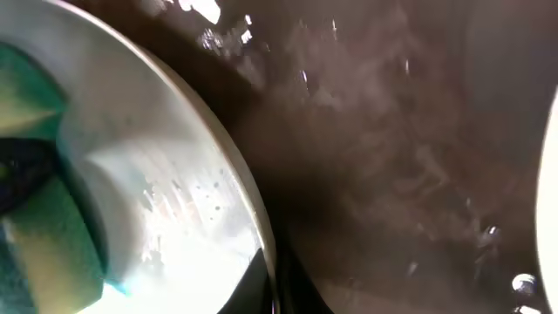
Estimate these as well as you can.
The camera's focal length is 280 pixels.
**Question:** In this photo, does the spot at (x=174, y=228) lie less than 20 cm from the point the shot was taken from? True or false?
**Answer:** true

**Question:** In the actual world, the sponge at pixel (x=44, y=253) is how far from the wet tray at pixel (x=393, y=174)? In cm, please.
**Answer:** Somewhere around 12.9 cm.

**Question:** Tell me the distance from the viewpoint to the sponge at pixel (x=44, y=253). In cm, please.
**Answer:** Around 10.7 cm.

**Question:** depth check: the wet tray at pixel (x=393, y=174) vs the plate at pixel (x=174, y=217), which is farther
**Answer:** That's the plate.

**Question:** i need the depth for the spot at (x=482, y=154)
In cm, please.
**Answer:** Around 7.0 cm.

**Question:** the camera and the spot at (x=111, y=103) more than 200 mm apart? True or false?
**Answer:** false

